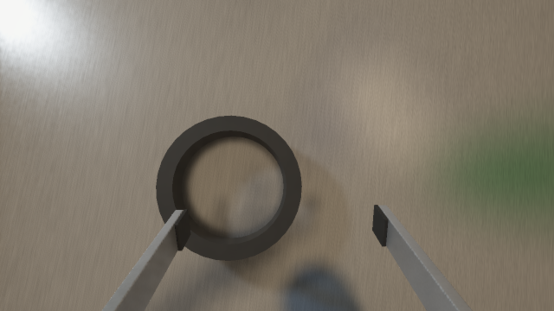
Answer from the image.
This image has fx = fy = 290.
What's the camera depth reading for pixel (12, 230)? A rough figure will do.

0.21 m

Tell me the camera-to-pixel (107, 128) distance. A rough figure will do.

0.22 m

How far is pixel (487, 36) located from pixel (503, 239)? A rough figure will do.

0.17 m

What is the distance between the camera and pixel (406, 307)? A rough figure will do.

0.22 m

